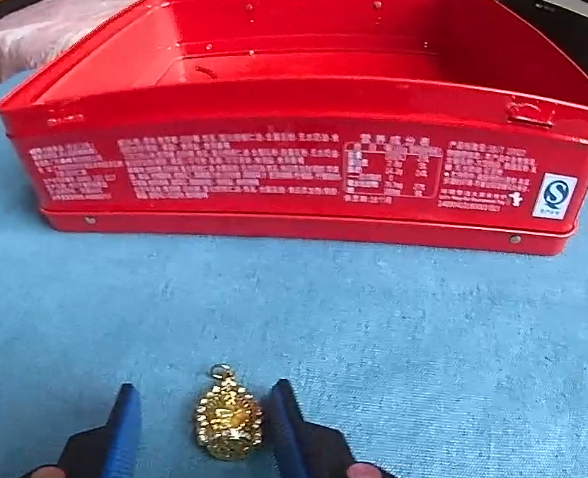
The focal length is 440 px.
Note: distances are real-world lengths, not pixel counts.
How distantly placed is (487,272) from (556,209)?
0.038 metres

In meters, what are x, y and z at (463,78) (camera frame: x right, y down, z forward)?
(0.127, -0.116, 0.284)

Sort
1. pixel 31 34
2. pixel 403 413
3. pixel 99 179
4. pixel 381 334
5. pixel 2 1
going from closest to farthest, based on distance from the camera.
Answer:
pixel 403 413
pixel 381 334
pixel 99 179
pixel 31 34
pixel 2 1

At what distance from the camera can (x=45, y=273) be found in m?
0.165

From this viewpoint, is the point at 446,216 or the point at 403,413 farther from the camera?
the point at 446,216

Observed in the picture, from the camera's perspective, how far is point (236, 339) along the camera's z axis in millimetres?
140

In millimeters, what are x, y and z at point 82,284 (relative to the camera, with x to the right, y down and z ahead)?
(-85, 18, 160)

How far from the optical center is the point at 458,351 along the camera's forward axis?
5.28 inches

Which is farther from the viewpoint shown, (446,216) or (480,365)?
(446,216)

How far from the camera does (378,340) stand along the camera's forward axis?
139 millimetres

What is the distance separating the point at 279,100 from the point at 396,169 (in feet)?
0.150

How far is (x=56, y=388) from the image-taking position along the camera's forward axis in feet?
0.408

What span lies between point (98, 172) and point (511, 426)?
174 millimetres

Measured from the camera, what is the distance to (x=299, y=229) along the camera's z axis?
0.560 feet

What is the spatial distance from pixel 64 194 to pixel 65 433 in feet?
0.340

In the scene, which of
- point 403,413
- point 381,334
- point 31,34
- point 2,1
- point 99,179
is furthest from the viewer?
point 2,1

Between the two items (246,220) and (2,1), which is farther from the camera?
(2,1)

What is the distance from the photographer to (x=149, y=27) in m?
0.285

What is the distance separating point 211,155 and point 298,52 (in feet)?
0.742

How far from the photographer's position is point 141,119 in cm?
14.2

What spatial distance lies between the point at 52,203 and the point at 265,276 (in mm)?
103

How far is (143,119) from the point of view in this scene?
0.142m

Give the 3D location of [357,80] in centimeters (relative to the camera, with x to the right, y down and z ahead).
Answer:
(2.1, -4.8, 12.7)
